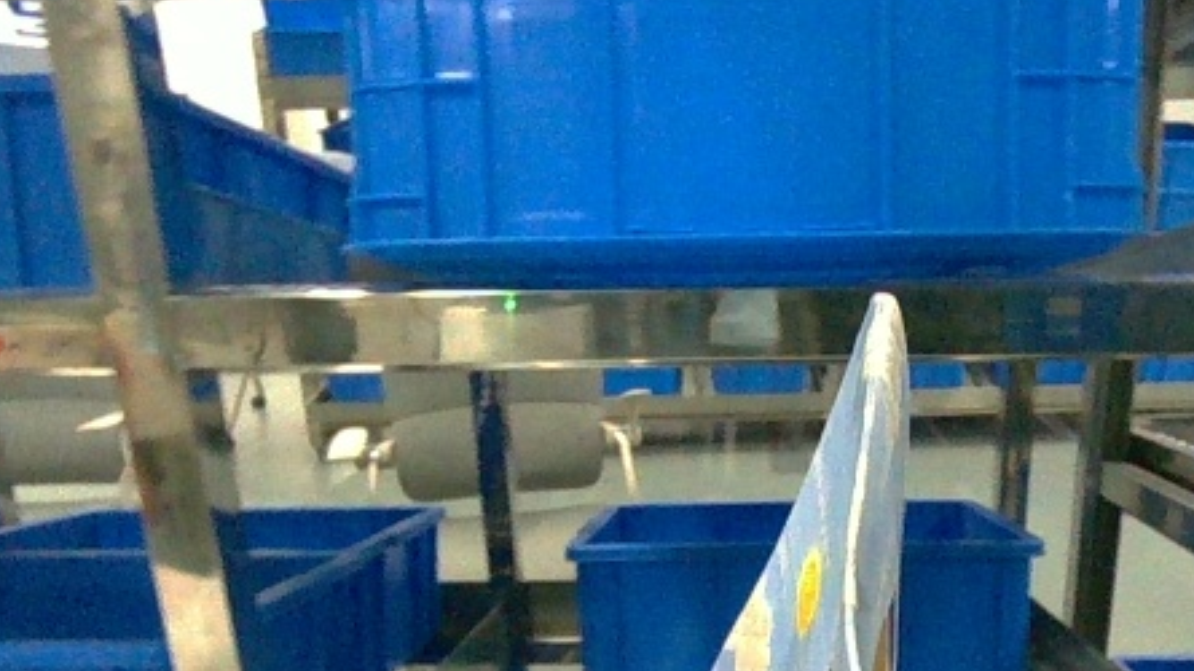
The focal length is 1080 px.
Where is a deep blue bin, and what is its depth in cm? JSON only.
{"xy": [838, 95], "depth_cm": 52.9}
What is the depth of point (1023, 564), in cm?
105.2
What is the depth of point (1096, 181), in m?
0.539
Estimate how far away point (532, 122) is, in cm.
53.0
